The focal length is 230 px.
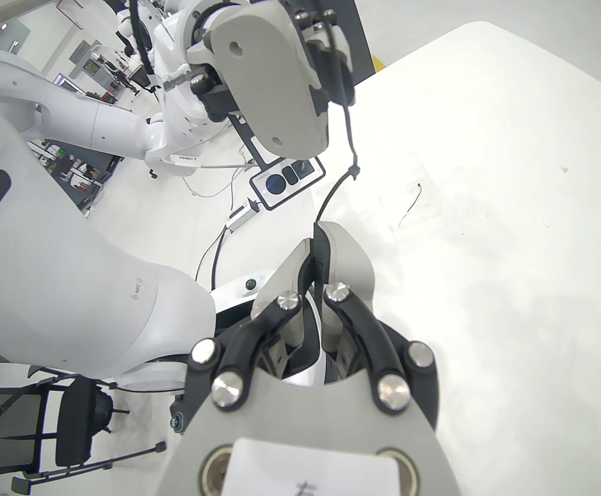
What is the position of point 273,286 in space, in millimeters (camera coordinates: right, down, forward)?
(-15, 21, 98)

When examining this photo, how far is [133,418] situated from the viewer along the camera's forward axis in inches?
56.20

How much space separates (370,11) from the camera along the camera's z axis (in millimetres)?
2345

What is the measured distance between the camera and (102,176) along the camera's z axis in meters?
4.138

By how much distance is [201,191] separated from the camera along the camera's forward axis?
7.393 ft

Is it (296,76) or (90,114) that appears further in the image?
(90,114)

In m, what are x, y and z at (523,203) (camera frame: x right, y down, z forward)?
(0.325, -0.051, 0.339)

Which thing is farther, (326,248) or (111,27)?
(111,27)

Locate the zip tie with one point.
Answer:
[353,172]

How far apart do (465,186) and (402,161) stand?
130 mm

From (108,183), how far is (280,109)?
5700 mm

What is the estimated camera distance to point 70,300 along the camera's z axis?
0.283 metres

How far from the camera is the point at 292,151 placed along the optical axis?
111 millimetres

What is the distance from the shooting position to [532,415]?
0.777ft

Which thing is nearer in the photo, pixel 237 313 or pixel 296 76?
pixel 296 76

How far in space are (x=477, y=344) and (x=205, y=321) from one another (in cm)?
50.2

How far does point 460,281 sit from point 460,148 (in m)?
0.258

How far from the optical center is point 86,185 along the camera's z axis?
3915 millimetres
